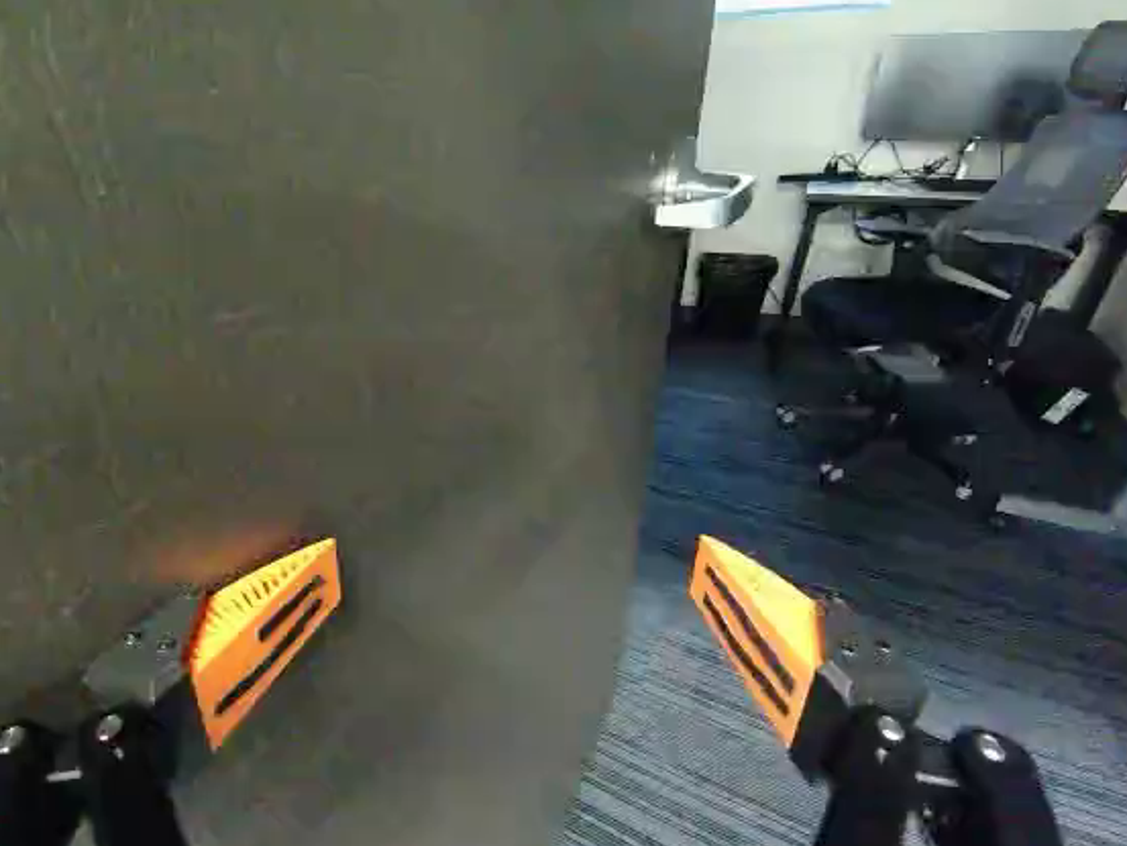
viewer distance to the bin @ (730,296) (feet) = 8
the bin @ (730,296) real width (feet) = 1
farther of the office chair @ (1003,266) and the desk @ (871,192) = desk
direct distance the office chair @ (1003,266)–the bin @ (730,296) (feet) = 4
